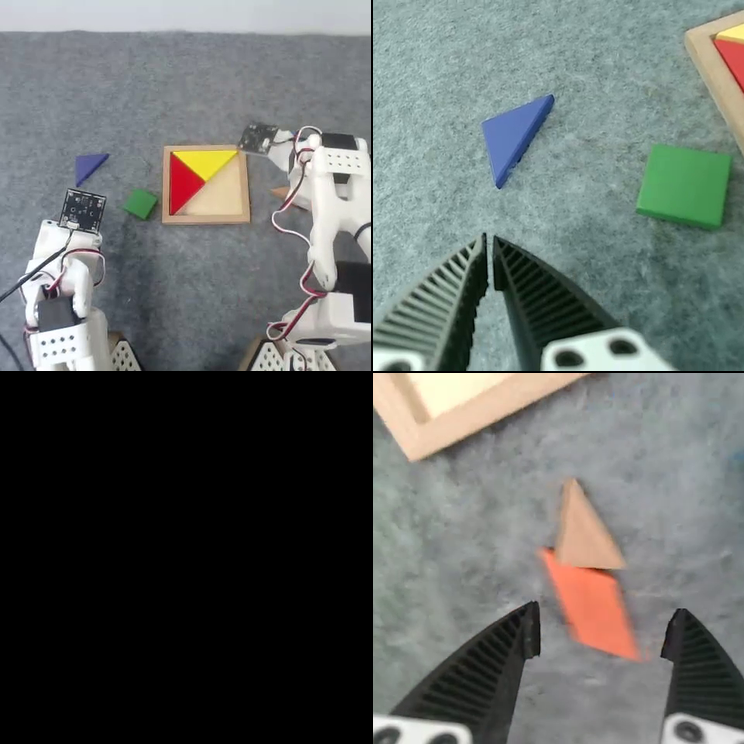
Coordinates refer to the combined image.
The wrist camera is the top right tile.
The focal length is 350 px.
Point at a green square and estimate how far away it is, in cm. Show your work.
Position in the image: (684, 186)
Edges: (677, 222), (691, 149)
Size in the image = sqrt((691 - 677)^2 + (222 - 149)^2) = 74 px
Actual size: about 3.5 cm
Depth = focal length * actual size / size in the image = 350 * 3.5 / 74 = 16.6 cm
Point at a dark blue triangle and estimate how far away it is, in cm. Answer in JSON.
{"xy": [515, 137], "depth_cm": 20.2}
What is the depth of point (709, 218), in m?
0.150
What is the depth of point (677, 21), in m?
0.213
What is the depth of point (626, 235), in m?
0.165
